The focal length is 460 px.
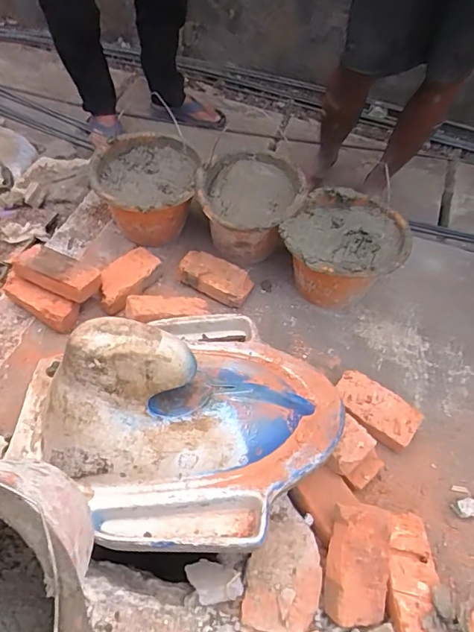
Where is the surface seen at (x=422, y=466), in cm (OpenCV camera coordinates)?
(33.9, 27.6, 84.6)

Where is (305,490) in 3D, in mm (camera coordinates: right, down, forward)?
(109, 278, 739)

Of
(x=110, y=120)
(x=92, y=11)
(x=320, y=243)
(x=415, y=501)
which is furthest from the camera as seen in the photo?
(x=110, y=120)

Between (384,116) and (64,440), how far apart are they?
1.831 meters

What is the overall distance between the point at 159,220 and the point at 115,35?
59.75 inches

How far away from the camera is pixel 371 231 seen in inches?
38.73

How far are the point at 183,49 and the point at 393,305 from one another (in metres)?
1.635

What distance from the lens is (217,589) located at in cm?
64.4

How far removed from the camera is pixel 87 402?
60.2 cm

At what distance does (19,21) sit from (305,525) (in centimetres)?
246.1

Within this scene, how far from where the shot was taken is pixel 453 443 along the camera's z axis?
890 mm

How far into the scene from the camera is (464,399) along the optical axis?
3.118 ft

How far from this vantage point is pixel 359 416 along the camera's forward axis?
850 mm

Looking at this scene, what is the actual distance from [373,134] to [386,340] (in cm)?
122.4

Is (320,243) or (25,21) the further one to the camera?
(25,21)

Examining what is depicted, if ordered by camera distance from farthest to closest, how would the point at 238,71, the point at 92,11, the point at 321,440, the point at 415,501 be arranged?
the point at 238,71 → the point at 92,11 → the point at 415,501 → the point at 321,440

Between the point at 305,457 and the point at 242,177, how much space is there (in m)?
0.666

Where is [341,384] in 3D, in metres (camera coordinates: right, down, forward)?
(0.200, 0.131, 0.881)

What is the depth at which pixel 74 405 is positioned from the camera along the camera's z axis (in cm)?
60.6

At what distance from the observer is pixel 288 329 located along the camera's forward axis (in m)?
1.012

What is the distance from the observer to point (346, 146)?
67.79 inches

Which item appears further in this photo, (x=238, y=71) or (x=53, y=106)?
(x=238, y=71)

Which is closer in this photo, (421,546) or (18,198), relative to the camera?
(421,546)
